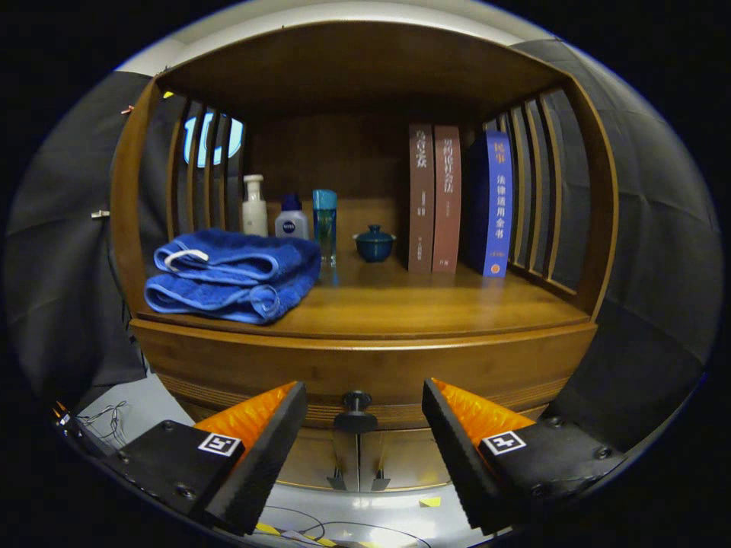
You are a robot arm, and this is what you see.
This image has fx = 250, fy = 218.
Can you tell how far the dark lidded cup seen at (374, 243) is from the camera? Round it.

The dark lidded cup seen at (374, 243) sits about 16 inches away.

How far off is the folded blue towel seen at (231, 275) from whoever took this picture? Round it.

Estimated at 8 inches.

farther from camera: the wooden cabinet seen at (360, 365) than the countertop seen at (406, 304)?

Nope.

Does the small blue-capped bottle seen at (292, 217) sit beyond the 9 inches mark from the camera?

Yep.

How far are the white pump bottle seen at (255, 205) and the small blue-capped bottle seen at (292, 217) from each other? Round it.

Close to 3 inches.

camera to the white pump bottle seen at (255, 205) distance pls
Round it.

It's 15 inches away.

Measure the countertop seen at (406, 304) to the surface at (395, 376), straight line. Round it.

4 inches

